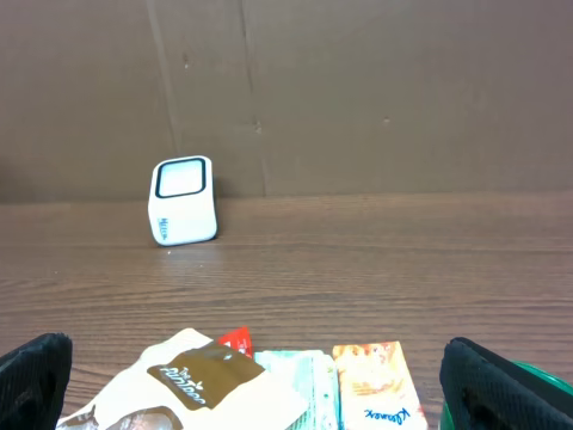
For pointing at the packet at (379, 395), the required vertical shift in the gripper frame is down.
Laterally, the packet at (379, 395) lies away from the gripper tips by 8.0 centimetres to the right.
